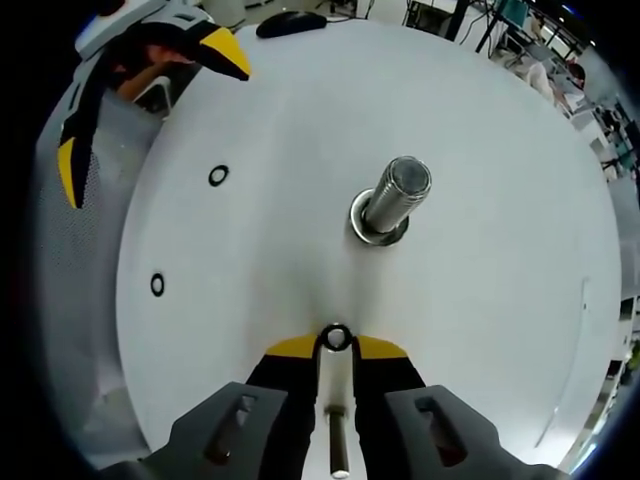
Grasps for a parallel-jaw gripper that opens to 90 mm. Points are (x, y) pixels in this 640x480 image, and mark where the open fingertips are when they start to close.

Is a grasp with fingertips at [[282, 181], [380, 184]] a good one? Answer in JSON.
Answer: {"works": false, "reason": "finger_hits_object"}

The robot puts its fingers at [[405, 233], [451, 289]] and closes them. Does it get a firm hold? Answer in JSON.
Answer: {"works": false, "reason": "finger_hits_object"}

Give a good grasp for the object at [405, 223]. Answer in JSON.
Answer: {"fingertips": [[352, 184], [421, 232]]}

